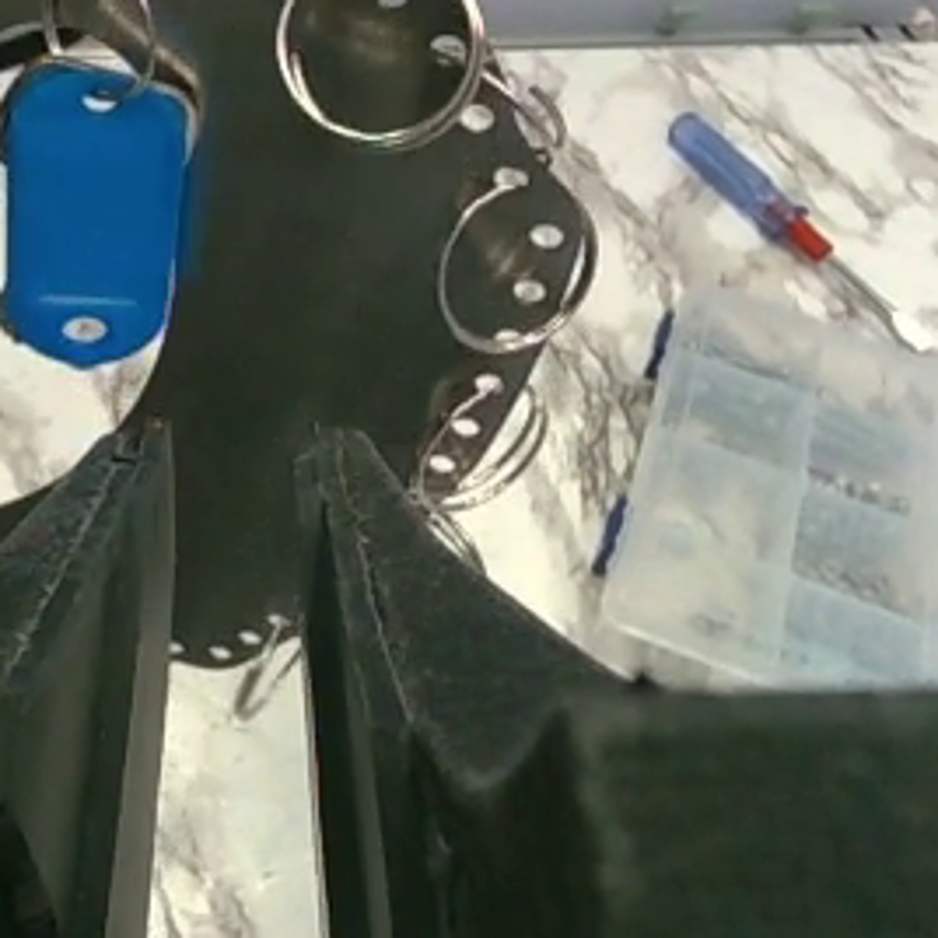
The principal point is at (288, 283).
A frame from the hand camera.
Locate the blue plastic tag in 3D relative to the camera. Output x, y, z in m, where the axes are x right, y down, z forward.

(-0.022, -0.008, 0.158)

